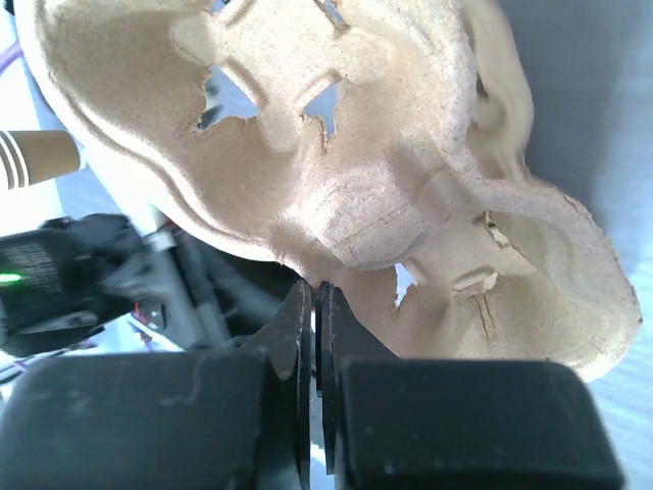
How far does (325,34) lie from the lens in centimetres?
11.7

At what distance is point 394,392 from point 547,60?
0.837ft

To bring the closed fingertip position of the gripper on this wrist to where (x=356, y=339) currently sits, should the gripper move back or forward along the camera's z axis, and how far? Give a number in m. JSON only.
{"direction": "back", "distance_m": 0.059}

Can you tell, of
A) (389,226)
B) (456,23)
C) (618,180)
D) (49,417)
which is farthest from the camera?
(618,180)

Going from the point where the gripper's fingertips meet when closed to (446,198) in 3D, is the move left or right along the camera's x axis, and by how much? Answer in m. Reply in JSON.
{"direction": "right", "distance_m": 0.038}

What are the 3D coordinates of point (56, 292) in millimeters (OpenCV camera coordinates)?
(-156, 27, 227)

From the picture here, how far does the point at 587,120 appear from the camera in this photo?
0.224m

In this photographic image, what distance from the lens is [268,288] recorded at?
0.224 meters

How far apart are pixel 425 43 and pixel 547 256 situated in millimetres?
77

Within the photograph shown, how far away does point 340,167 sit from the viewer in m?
0.119

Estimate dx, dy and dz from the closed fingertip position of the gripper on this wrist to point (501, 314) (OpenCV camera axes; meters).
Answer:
(0.076, 0.012, 0.019)

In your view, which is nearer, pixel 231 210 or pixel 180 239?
pixel 231 210

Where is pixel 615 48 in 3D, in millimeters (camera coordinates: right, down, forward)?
(150, -102, 206)

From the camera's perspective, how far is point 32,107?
27.78 inches

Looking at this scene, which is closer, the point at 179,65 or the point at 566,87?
the point at 179,65

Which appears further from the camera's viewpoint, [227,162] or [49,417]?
[227,162]

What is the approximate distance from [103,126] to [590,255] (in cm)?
15.0

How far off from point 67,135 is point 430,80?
2.264 feet

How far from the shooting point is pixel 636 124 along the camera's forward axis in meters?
0.211

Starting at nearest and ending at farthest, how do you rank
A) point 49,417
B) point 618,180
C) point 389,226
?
point 49,417
point 389,226
point 618,180

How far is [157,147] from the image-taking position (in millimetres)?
123

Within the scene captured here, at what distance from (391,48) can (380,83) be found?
0.011 m

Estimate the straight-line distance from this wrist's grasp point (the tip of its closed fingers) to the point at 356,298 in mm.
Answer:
16

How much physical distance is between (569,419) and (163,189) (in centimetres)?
12.2

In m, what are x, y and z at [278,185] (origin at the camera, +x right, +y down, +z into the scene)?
(-0.018, -0.021, 0.142)

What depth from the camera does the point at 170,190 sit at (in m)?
0.126

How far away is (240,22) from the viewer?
122 millimetres
